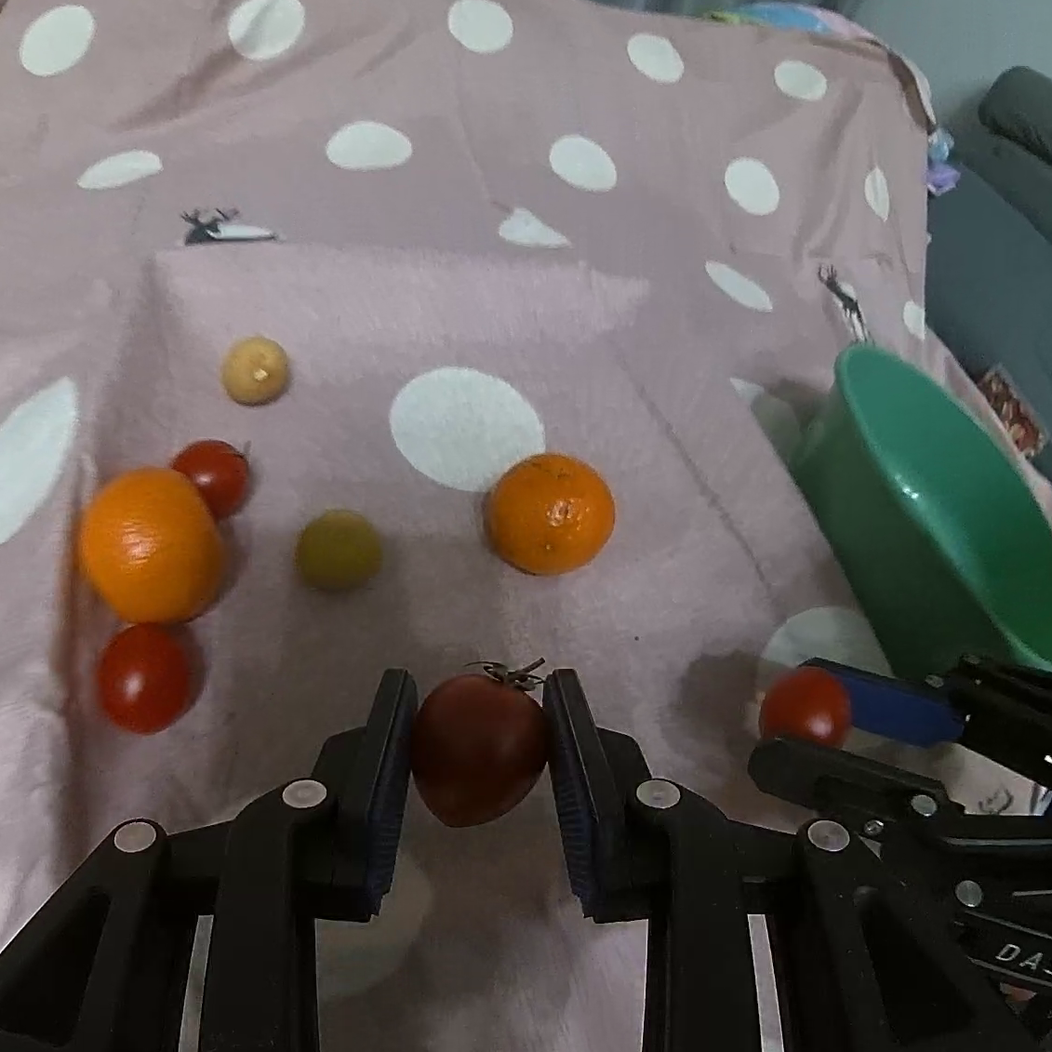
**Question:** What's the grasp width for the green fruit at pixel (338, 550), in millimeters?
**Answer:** 28 mm

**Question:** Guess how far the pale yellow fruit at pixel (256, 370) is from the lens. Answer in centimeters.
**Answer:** 20.5 cm

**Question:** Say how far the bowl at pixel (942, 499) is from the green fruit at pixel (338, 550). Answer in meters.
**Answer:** 0.372 m

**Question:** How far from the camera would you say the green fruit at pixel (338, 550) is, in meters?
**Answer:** 0.171 m

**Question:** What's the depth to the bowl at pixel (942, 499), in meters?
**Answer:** 0.290 m

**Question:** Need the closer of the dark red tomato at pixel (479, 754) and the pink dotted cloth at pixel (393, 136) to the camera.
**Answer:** the dark red tomato

